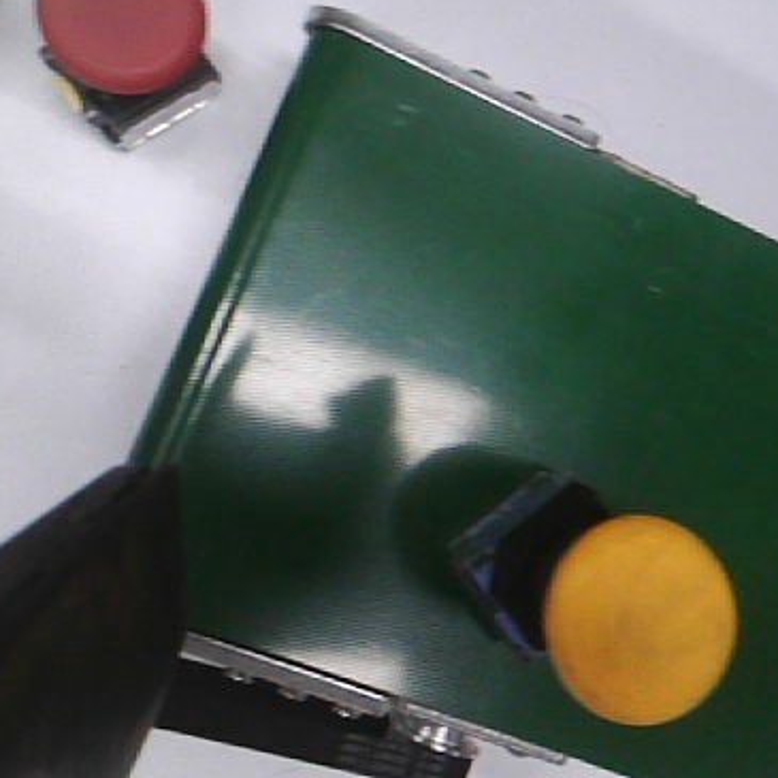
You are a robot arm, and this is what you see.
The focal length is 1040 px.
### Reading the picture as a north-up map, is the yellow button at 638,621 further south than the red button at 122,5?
yes

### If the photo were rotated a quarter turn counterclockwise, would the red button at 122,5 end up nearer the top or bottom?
bottom

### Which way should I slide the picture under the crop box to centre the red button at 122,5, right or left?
right

